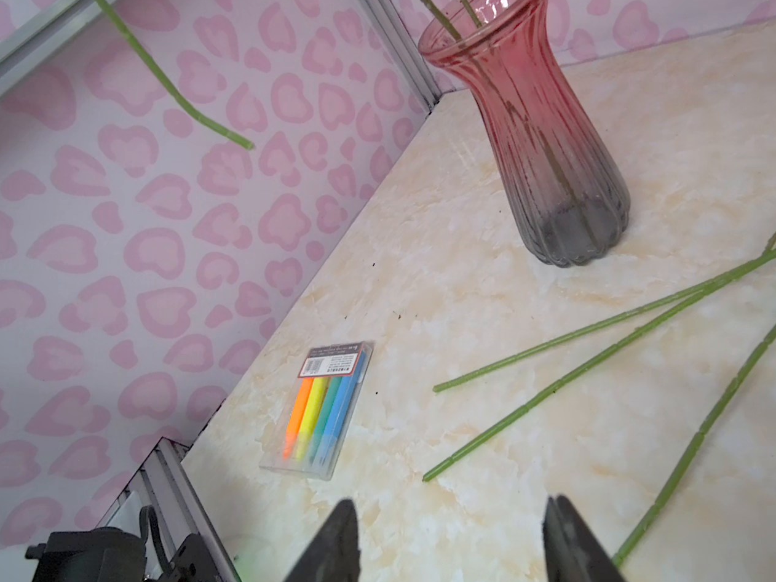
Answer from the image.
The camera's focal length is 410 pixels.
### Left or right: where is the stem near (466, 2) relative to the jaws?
To reach the stem near (466, 2), the hand has to go right.

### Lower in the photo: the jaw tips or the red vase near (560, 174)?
In the photo, the jaw tips appear lower than the red vase near (560, 174).

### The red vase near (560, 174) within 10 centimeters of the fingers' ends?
No.

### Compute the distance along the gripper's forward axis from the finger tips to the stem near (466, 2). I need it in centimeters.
In the gripper's forward direction, the gap from the tips to the stem near (466, 2) measures 30 centimeters.

